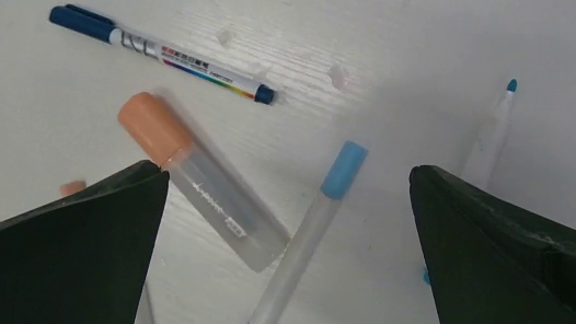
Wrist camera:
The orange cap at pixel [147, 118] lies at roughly 233 mm from the camera.
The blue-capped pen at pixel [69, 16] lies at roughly 248 mm from the camera.
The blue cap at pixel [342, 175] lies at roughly 225 mm from the camera.
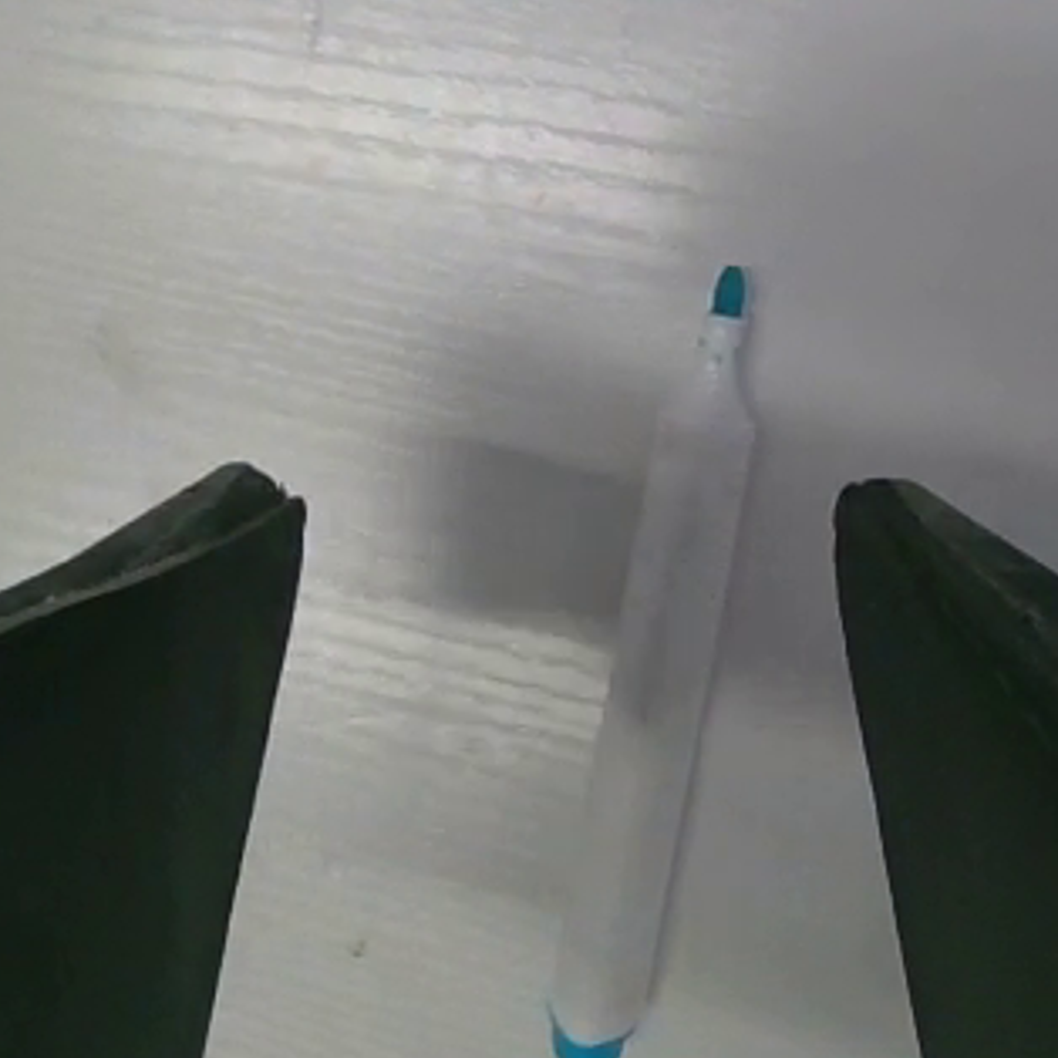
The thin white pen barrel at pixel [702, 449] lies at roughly 177 mm from the camera.
